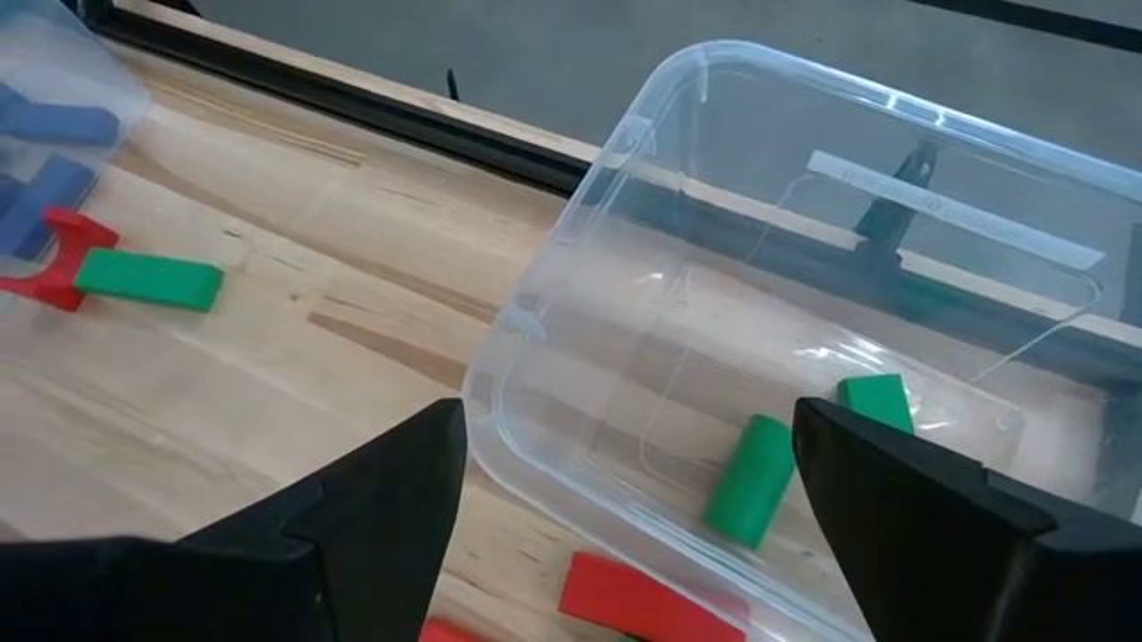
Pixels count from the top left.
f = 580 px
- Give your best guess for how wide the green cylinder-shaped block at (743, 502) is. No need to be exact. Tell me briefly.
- I'd say 1 in.
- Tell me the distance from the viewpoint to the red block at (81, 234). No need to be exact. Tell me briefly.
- I'd say 15 in.
